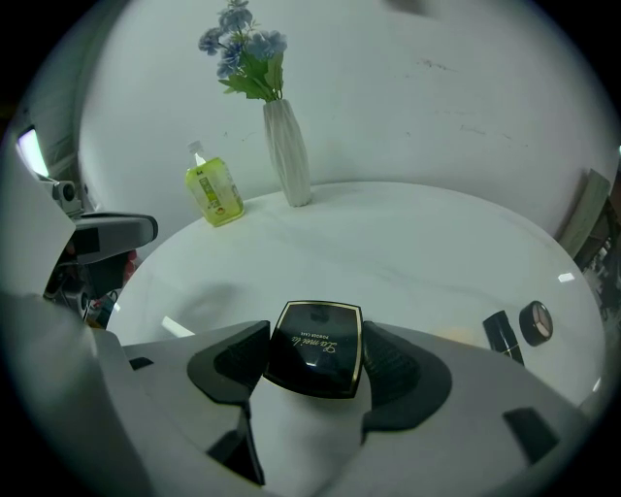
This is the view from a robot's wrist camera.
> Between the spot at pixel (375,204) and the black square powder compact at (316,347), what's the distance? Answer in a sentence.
The straight-line distance between the spot at pixel (375,204) and the black square powder compact at (316,347) is 11.2 inches.
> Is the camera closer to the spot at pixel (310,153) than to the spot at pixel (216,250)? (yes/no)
no
